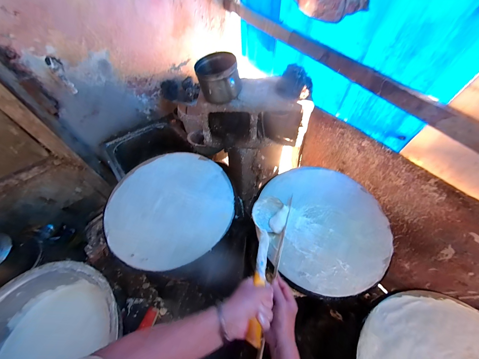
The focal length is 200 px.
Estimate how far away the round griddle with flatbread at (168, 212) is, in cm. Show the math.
Endpoints: (103, 214), (234, 214)
True size ~ 39.4 cm
Size in pixels = 234 - 103 = 131 px
Depth = focal length * true size / size in pixels = 200 * 39.4 / 131 = 60.2 cm
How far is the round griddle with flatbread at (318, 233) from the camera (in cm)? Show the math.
Endpoints: (252, 220), (388, 220)
True size ~ 38.3 cm
Size in pixels = 388 - 252 = 136 px
Depth = focal length * true size / size in pixels = 200 * 38.3 / 136 = 56.3 cm
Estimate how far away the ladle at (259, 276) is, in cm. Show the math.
Endpoints: (276, 198), (245, 339)
True size ~ 33.0 cm
Size in pixels = sqrt((276 - 245)**2 + (339 - 198)**2) = 144 px
Depth = focal length * true size / size in pixels = 200 * 33.0 / 144 = 45.8 cm
